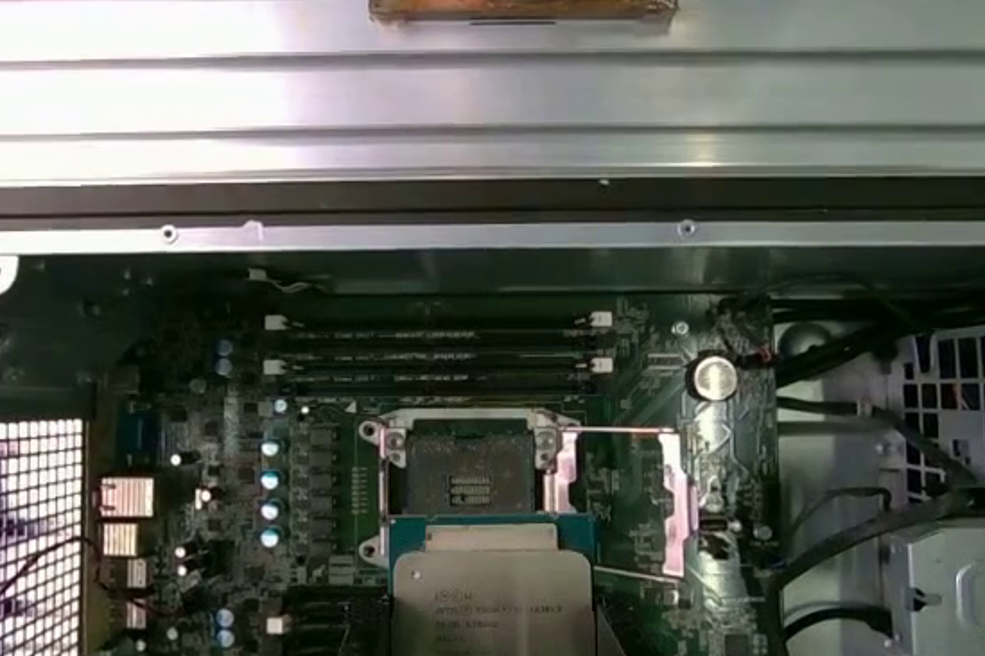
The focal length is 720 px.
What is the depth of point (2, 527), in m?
0.245
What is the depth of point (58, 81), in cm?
36.5
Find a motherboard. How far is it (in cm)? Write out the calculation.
Position in the image: (300, 423)
Opposite edges: (103, 491), (776, 496)
Apparent size = √((776 − 103)² + (496 − 491)²) = 673 px
Actual size ≈ 30.0 cm
Depth = focal length × actual size / apparent size = 720 × 30.0 / 673 = 32.1 cm
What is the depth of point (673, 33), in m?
0.360
